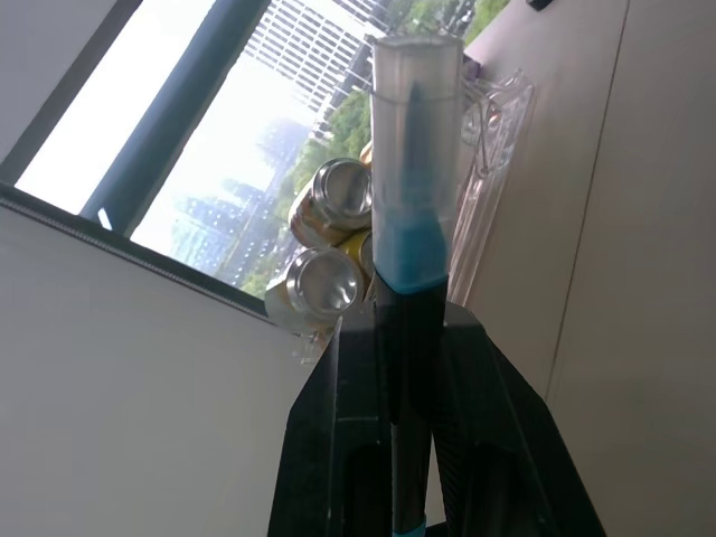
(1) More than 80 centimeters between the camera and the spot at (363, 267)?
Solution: nope
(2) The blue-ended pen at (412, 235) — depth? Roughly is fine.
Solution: The camera is 7 centimeters from the blue-ended pen at (412, 235).
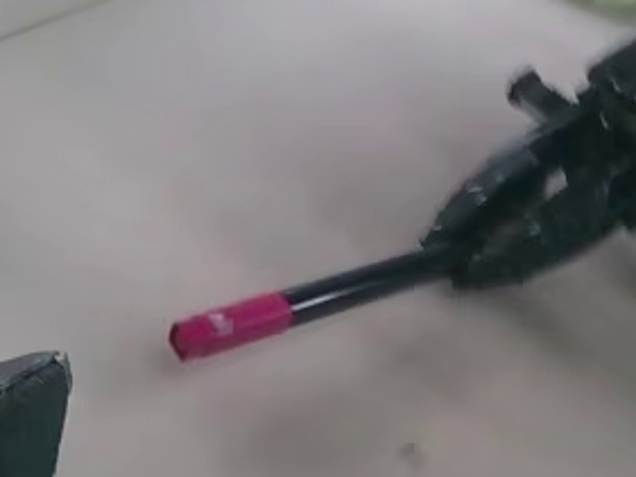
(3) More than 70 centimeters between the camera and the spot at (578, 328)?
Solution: nope
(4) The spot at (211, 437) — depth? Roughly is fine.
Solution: The camera is 23 centimeters from the spot at (211, 437).
